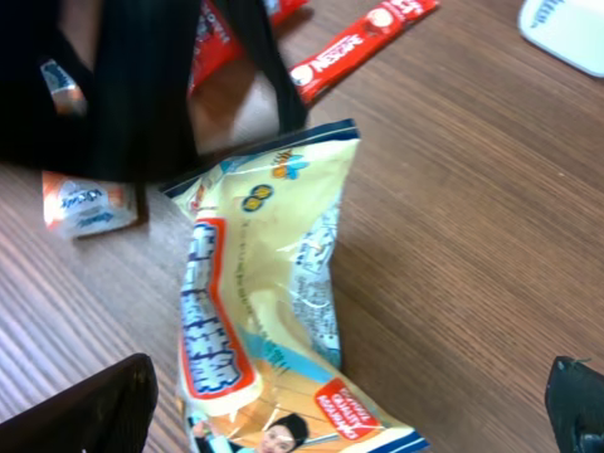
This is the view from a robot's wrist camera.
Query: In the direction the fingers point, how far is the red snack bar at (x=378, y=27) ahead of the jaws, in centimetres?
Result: 29.5 cm
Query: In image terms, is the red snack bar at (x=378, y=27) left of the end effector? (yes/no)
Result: no
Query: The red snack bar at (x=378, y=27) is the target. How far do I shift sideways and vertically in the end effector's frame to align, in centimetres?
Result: 2.0 cm to the right, 8.1 cm up
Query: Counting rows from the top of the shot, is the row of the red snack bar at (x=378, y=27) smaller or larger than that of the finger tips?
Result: smaller
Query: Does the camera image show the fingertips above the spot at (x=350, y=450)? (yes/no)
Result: yes
